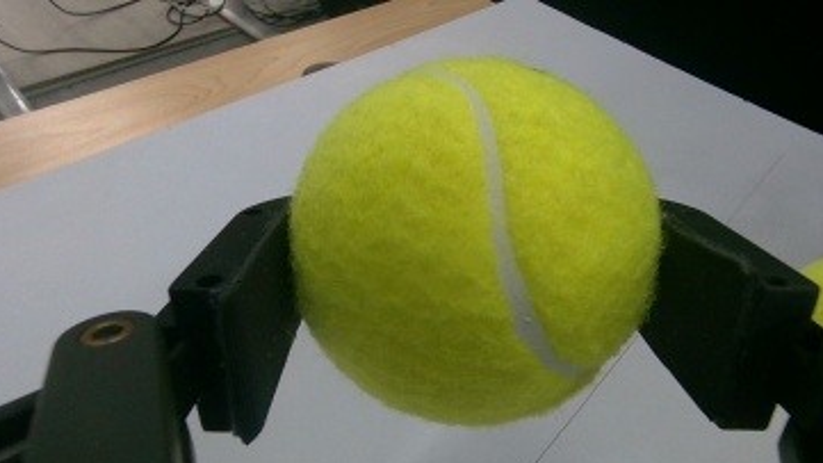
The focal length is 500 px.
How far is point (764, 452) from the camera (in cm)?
22.5
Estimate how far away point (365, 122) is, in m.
0.066
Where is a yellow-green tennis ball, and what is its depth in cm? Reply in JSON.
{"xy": [475, 229], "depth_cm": 5.8}
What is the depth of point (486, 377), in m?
0.065
